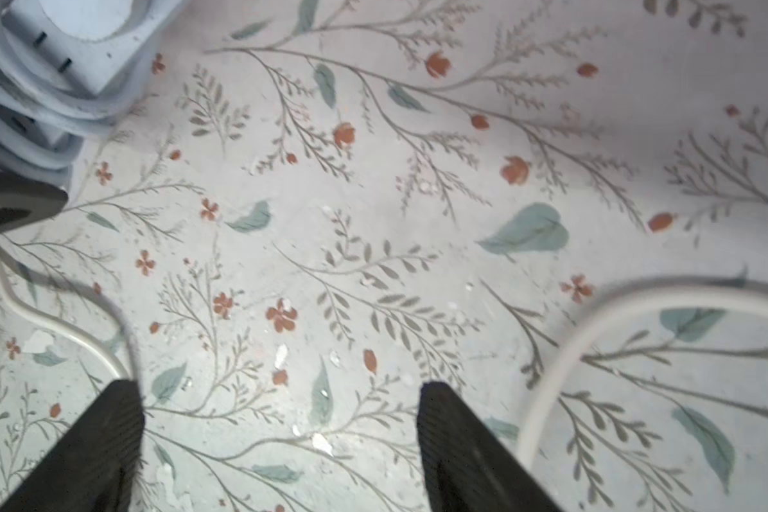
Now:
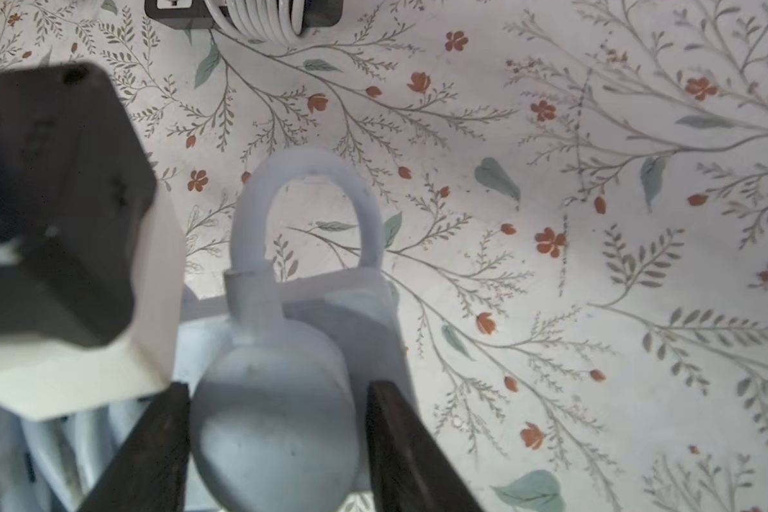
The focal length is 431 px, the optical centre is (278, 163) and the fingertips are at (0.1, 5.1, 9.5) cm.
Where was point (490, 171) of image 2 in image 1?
out of view
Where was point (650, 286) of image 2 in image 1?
out of view
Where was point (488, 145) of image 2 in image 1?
out of view
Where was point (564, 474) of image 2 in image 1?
[561, 199]
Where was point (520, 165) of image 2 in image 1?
out of view
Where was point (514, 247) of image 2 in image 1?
out of view
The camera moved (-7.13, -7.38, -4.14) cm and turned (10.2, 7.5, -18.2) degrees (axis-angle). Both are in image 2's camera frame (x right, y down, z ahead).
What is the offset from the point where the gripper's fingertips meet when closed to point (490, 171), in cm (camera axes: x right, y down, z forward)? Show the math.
Same point in image 1: out of view, so can't triangulate
Estimated depth ≈ 28.2 cm
Right of the camera = (x - centre x) · depth / focal length = (490 - 278) · 28.2 / 431 = 13.9 cm
Down from the camera = (y - centre y) · depth / focal length = (171 - 163) · 28.2 / 431 = 0.5 cm
From the fingertips = (right, down, depth) - fingertips = (13.9, 0.5, 28.2) - (0.1, 5.1, 9.5) = (13.8, -4.6, 18.7) cm
Between the fingers? no
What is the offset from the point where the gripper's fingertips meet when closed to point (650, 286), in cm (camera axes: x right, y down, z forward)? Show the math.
Same point in image 1: out of view, so can't triangulate
Estimated depth ≈ 24.4 cm
Right of the camera ≈ 21.1 cm
Down from the camera ≈ 6.5 cm
From the fingertips = (right, down, depth) - fingertips = (21.1, 6.5, 24.4) - (0.1, 5.1, 9.5) = (21.0, 1.4, 14.9) cm
Between the fingers? no
